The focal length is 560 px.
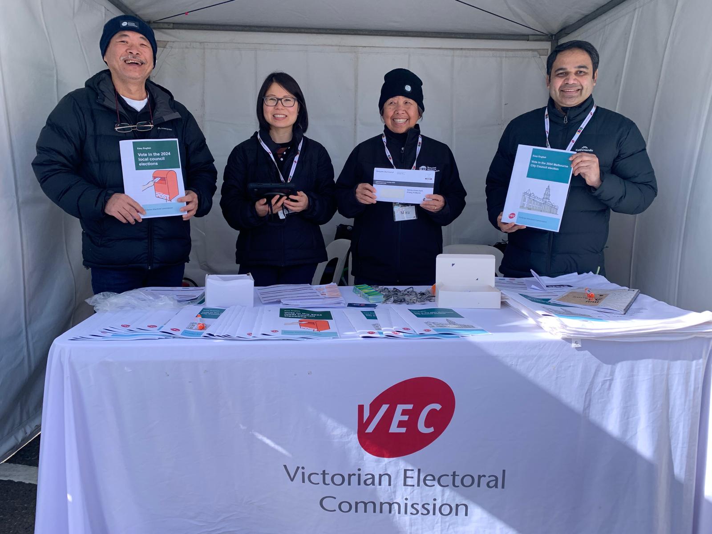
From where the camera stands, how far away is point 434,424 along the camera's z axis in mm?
1738

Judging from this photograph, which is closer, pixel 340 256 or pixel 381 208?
pixel 381 208

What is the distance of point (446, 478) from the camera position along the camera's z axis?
176 cm

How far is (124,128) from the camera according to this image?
100 inches

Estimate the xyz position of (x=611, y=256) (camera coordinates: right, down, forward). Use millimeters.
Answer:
(1715, -70, 3730)

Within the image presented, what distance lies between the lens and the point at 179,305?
2080 mm

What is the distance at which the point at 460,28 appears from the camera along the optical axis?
4477 mm

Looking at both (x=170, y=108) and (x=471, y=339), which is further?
(x=170, y=108)

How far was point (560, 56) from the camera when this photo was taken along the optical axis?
270cm

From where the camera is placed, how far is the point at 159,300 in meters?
2.06

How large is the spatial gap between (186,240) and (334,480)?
1512 millimetres

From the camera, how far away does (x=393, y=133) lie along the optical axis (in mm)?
3055

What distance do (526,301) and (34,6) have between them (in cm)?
291

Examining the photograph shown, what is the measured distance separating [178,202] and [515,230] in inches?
61.9

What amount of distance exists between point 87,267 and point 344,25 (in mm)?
2902

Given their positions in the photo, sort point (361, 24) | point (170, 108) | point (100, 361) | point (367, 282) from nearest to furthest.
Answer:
point (100, 361) < point (170, 108) < point (367, 282) < point (361, 24)

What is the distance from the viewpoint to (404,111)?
9.78 ft

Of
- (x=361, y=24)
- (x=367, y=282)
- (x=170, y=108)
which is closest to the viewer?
(x=170, y=108)

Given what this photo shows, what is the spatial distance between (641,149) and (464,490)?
1859 mm

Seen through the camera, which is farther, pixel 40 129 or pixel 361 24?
pixel 361 24

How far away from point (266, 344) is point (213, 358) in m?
0.16

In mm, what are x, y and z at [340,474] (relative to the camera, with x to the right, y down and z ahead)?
(-48, 647, 1734)

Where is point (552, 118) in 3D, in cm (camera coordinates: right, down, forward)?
(98, -74, 276)
